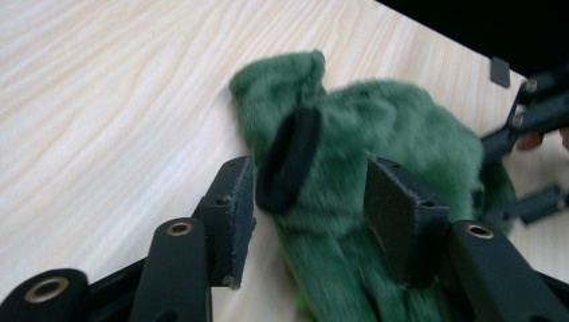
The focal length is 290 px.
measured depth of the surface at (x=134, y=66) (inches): 8.6
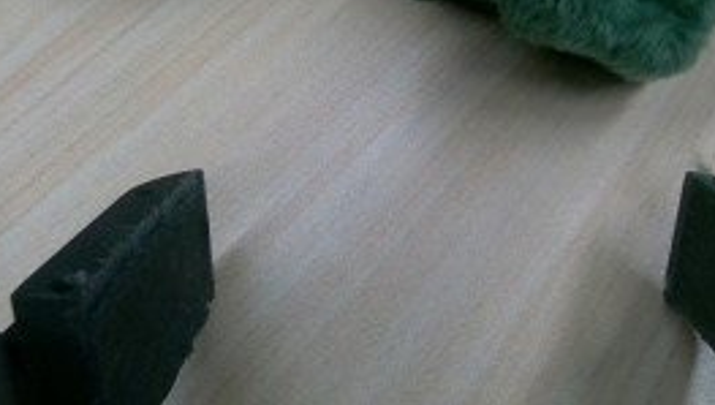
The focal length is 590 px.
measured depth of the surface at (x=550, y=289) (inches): 4.0
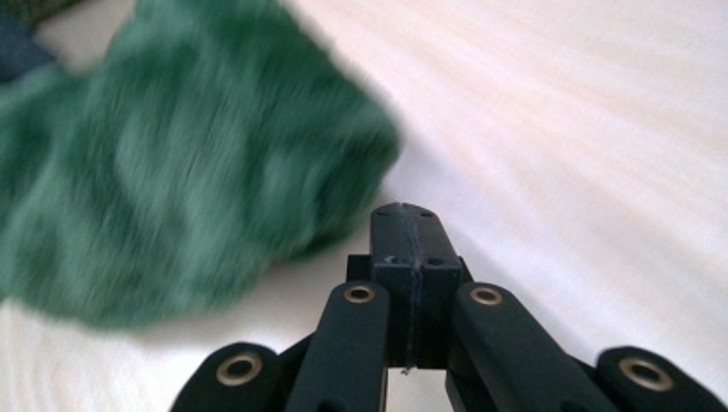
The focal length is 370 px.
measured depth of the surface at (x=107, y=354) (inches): 5.8
